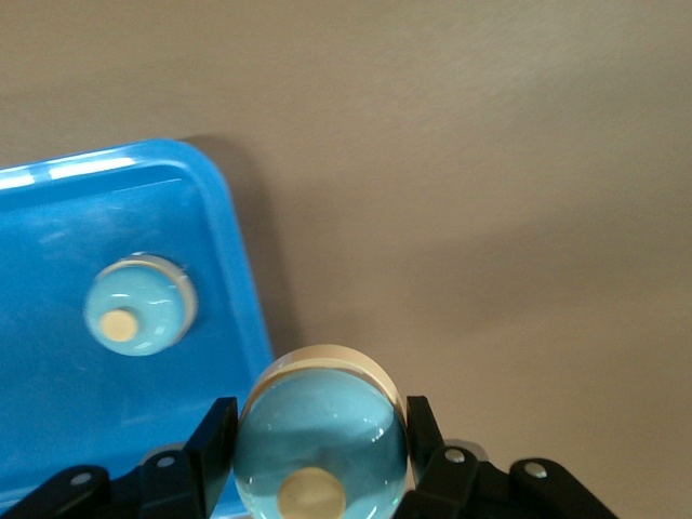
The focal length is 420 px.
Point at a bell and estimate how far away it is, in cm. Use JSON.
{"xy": [320, 448], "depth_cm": 12.0}
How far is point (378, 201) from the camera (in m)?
0.270
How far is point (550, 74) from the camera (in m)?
0.254
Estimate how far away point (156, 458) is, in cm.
11.2
